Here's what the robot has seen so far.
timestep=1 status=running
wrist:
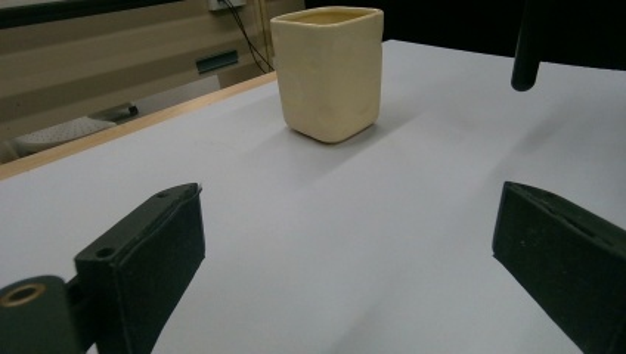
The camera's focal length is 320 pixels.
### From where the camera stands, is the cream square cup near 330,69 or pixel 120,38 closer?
cream square cup near 330,69

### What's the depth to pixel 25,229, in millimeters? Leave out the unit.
244

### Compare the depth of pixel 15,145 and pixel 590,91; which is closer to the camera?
pixel 590,91

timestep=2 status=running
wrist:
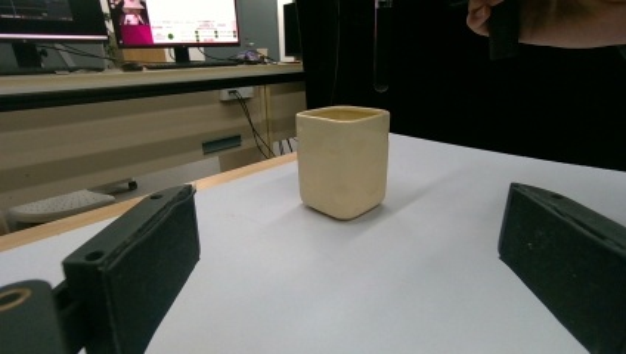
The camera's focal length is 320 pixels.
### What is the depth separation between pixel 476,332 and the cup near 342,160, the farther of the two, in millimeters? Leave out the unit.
110

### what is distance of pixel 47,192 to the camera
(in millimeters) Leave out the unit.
1174

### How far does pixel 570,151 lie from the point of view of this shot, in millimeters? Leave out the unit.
789

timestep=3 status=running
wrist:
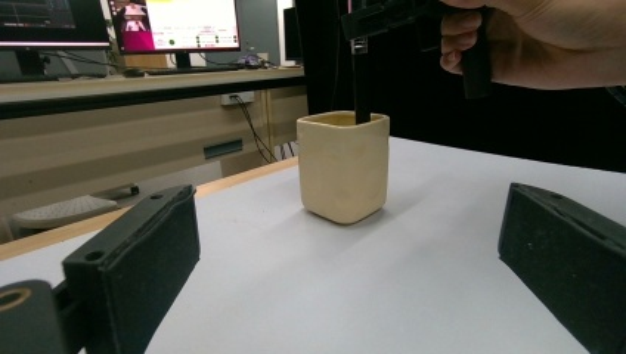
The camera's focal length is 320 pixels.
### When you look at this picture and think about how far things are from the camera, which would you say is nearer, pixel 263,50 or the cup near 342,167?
cup near 342,167

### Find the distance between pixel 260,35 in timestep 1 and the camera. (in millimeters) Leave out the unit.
1542

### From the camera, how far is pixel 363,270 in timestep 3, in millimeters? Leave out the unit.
274

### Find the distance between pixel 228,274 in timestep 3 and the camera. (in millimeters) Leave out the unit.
276

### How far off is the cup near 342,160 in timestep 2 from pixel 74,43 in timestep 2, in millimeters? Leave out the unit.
1655

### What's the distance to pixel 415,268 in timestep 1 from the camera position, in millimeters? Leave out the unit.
188

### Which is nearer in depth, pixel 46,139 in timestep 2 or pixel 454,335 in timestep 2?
pixel 454,335 in timestep 2

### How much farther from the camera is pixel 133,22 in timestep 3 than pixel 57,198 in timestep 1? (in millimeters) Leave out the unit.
1218

